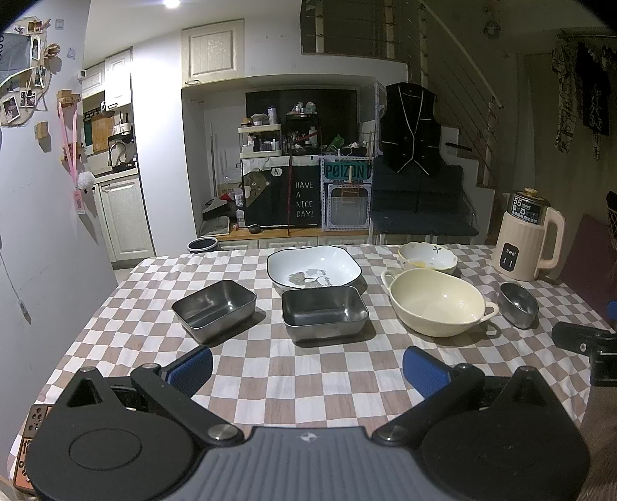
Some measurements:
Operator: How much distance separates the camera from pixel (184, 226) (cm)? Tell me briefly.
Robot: Somewhere near 216 cm.
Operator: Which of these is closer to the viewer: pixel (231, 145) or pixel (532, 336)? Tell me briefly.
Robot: pixel (532, 336)
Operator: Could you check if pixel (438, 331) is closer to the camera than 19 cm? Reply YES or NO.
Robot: NO.
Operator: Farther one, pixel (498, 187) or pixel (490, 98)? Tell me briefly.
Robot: I'd go with pixel (498, 187).
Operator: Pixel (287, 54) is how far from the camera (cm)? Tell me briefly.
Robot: Approximately 154 cm.
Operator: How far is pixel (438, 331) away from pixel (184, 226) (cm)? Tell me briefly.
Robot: Close to 218 cm.
